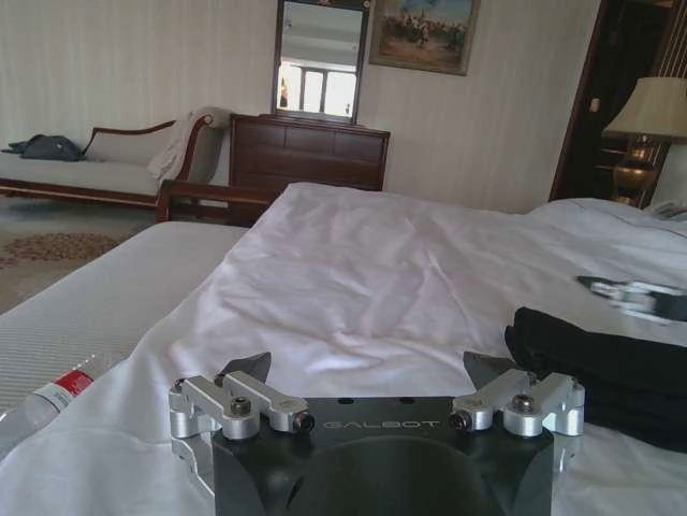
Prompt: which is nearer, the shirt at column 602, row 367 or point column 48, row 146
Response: the shirt at column 602, row 367

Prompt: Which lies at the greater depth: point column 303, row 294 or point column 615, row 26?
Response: point column 615, row 26

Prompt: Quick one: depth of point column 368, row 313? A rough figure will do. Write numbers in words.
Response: two feet

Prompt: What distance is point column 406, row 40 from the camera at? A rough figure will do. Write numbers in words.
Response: eleven feet

